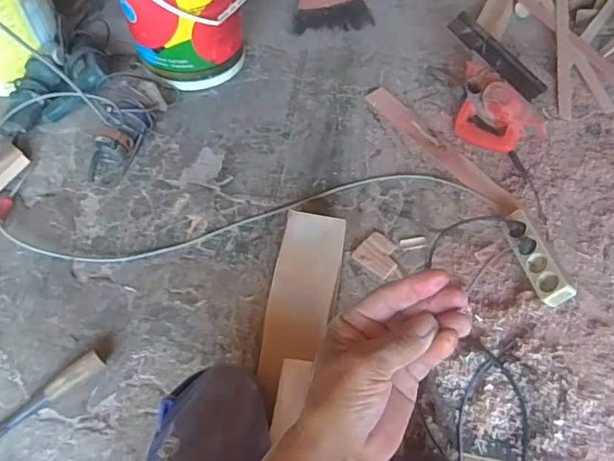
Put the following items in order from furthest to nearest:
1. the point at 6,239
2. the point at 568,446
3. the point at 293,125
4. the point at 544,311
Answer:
the point at 293,125
the point at 6,239
the point at 544,311
the point at 568,446

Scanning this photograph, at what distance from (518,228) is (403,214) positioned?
233mm

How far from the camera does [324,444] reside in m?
0.32

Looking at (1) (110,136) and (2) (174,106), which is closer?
(1) (110,136)

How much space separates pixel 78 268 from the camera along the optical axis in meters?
0.99

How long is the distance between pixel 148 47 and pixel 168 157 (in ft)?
0.89

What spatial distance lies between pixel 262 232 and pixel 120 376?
371 mm

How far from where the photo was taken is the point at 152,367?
2.862 feet

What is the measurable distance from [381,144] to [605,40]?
72.1 cm

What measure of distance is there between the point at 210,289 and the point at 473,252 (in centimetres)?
53.0

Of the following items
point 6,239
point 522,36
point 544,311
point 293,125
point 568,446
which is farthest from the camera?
point 522,36

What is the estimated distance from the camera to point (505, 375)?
2.669ft

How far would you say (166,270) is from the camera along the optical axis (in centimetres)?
98.2

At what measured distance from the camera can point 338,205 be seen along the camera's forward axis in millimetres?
1060

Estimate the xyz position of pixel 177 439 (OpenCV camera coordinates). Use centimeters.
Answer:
(-15.6, 25.3, 60.7)

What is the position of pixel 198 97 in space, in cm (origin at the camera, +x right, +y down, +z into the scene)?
(-27.4, -33.7, 125.4)

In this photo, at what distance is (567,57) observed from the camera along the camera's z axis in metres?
1.27

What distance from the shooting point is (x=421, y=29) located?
1402 mm

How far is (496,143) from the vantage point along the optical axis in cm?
109.8

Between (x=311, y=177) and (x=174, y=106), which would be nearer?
(x=311, y=177)

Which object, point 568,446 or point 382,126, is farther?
point 382,126

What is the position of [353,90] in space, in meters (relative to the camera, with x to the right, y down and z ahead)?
(0.122, -0.364, 1.261)

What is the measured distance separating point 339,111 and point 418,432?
763 millimetres
